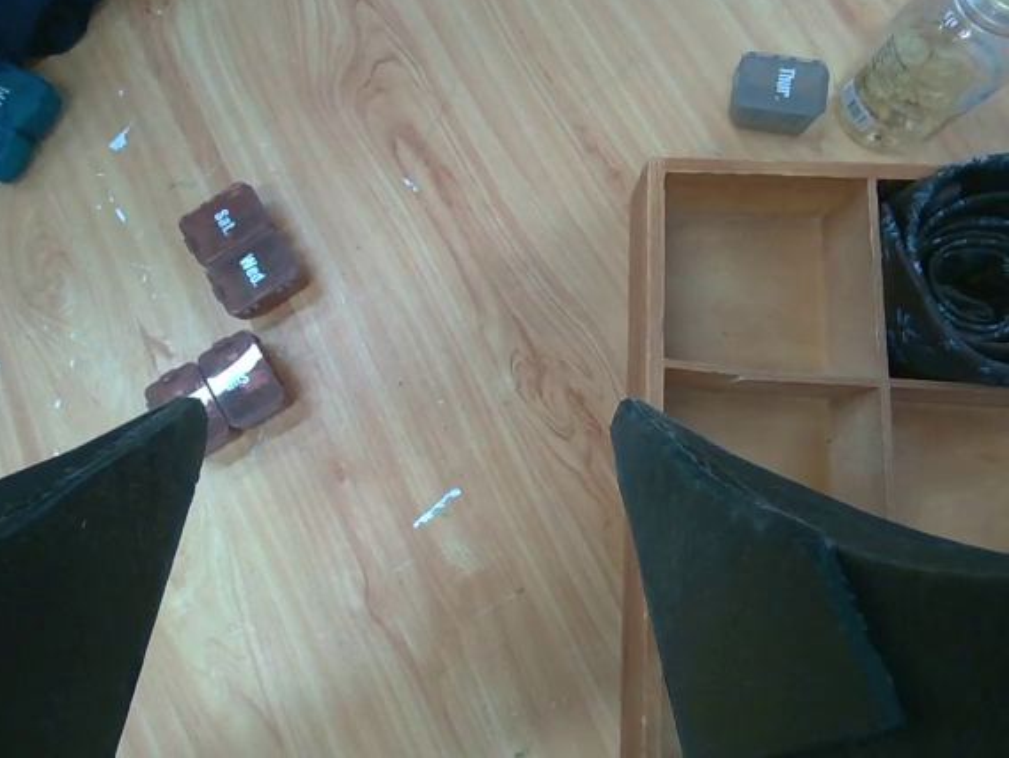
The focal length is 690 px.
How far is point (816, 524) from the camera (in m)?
0.080
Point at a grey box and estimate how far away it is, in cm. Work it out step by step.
Pixel: (779, 96)
Edge pixels: (733, 88), (826, 100)
Size in pixels = √((826 - 733)² + (100 - 88)²) = 94 px
True size ≈ 4.1 cm
Depth = focal length × true size / size in pixels = 690 × 4.1 / 94 = 30.1 cm
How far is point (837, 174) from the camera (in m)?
0.277
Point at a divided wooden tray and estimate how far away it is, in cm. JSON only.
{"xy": [758, 332], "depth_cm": 31.2}
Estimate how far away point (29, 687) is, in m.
0.087
